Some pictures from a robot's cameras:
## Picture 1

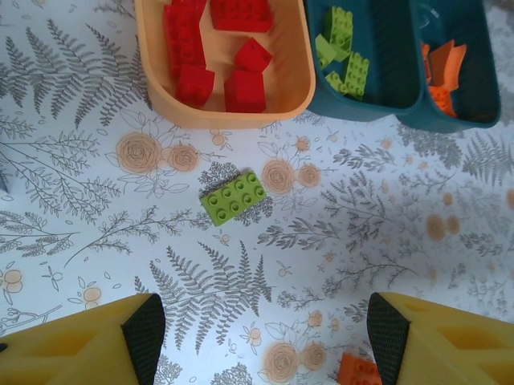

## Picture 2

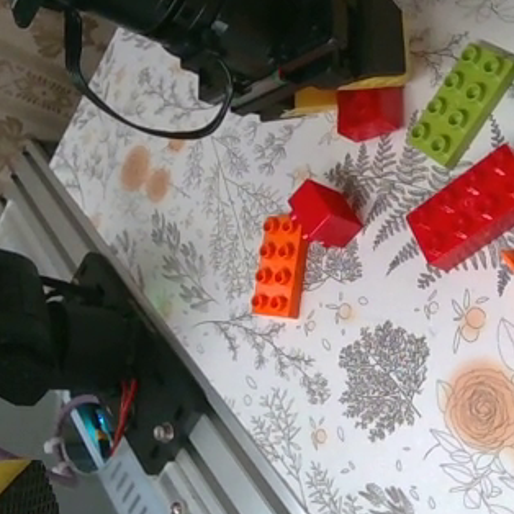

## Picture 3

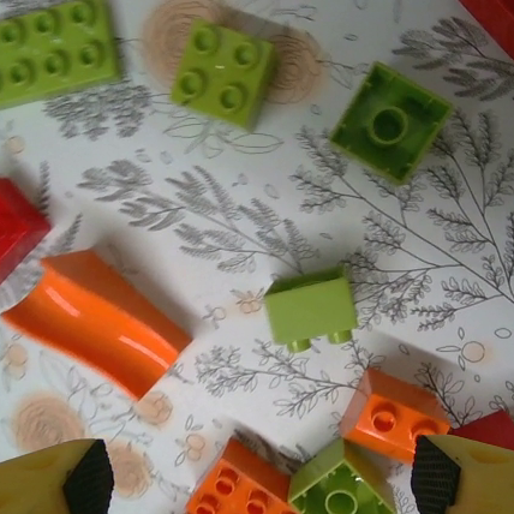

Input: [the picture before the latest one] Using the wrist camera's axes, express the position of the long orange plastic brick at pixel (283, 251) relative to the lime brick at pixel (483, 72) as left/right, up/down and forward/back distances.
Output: 10.7 cm to the left, then 9.4 cm down, then 6.6 cm forward.
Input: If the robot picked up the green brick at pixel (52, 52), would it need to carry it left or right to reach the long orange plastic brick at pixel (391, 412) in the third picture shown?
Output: Right.
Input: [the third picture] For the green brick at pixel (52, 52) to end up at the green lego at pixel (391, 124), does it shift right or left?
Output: Right.
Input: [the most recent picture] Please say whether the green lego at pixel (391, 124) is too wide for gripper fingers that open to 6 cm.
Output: No.
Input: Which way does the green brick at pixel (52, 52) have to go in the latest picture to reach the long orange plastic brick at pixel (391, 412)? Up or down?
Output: Down.
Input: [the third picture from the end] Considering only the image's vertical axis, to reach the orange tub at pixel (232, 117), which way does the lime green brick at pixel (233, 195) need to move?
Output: Up.
